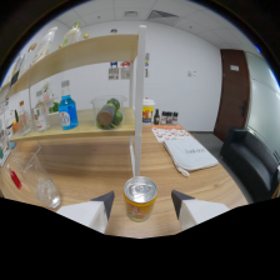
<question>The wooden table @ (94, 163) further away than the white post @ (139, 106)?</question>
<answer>yes</answer>
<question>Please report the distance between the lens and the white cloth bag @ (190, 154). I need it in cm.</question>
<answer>37.2 cm</answer>
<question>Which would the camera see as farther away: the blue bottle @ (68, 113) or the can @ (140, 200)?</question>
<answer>the blue bottle</answer>
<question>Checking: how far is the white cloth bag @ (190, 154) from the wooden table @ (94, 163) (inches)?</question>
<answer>13.5 in</answer>
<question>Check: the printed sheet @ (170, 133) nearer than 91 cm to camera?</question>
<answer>yes</answer>
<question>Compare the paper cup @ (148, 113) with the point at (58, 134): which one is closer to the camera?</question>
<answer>the point at (58, 134)</answer>
